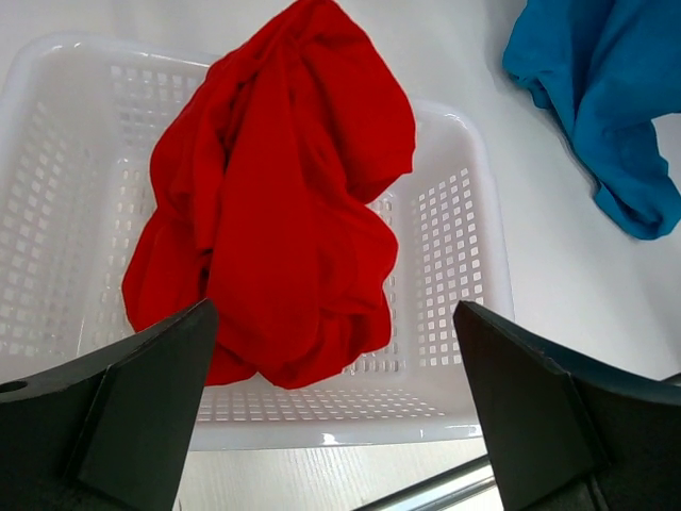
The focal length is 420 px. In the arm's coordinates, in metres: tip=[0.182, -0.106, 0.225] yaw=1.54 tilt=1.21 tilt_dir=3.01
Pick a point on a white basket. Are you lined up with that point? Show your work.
White basket: pixel (88, 101)
Where the gripper would land, going straight down: (283, 351)
Error right in the image ≈ -0.153 m
Error up in the image ≈ 0.177 m
Image right, in the arm's axes = (cos(yaw), sin(yaw)) = (cos(1.54), sin(1.54)) = (0.031, 1.000)
Image up, in the arm's axes = (-sin(yaw), cos(yaw)) = (-1.000, 0.031)
Move = error right × image right + error up × image up = -0.153 × (0.031, 1.000) + 0.177 × (-1.000, 0.031) = (-0.182, -0.148) m
Goal = tip + move = (0.182, -0.106) + (-0.182, -0.148) = (0.000, -0.254) m
Length of the move = √((-0.182)² + (-0.148)²) = 0.235 m
Lined up (within 0.02 m)? 0.235 ≥ 0.02, so no
